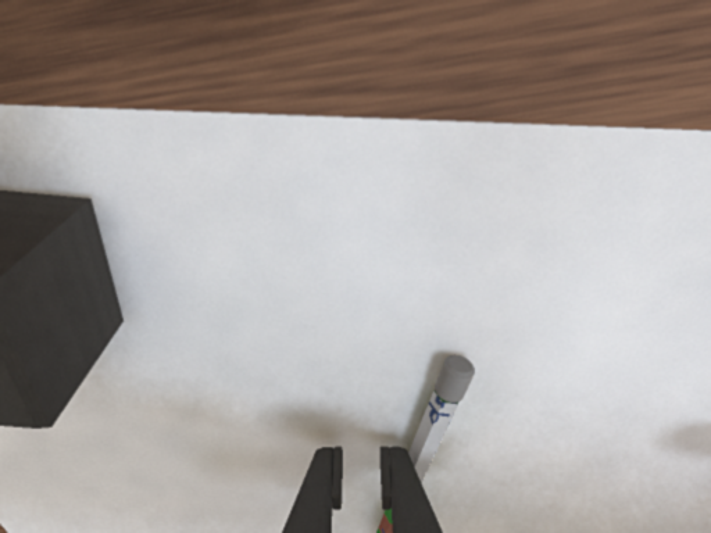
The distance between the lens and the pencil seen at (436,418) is 11.3 cm.
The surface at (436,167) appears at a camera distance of 8.3 cm.
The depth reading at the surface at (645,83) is 7.4 cm.
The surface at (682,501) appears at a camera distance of 14.5 cm.
